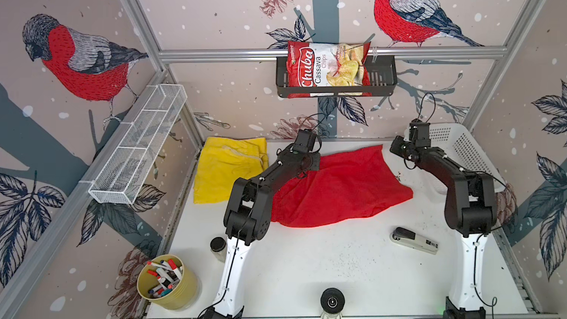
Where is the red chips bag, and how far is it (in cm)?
(308, 63), 90.3 cm
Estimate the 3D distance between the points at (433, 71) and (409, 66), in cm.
10.2
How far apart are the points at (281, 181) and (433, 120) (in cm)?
82.9
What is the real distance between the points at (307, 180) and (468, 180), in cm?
55.2
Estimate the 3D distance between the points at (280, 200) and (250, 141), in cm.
36.1
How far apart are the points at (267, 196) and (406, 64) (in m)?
0.759
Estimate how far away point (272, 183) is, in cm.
65.9
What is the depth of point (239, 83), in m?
1.088
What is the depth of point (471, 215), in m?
0.613
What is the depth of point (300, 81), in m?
0.915
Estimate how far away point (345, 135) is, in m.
1.277
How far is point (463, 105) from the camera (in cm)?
116.1
